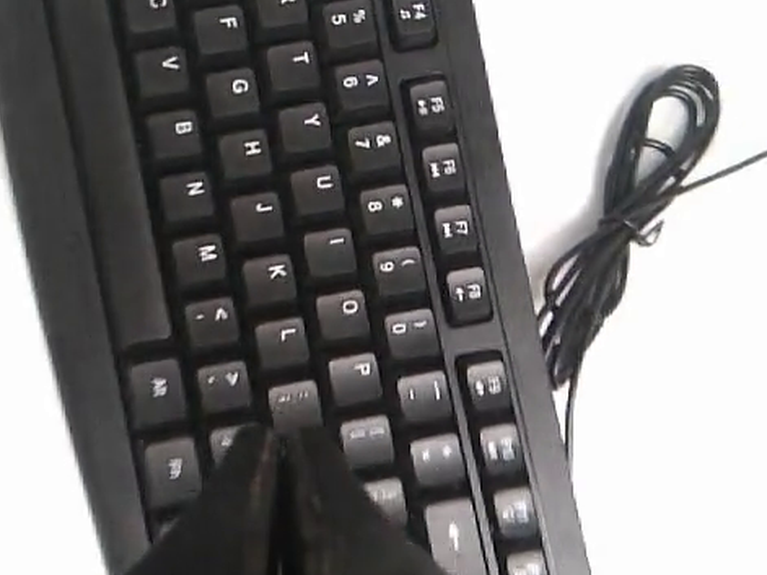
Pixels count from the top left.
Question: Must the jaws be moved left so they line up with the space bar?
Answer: yes

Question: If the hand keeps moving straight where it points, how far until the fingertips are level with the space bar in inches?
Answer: Around 5.4 in forward.

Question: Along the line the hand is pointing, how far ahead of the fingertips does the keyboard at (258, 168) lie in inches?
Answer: About 5.2 in along the axis.

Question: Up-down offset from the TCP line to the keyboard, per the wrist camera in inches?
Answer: Nudge it 1.1 in up.

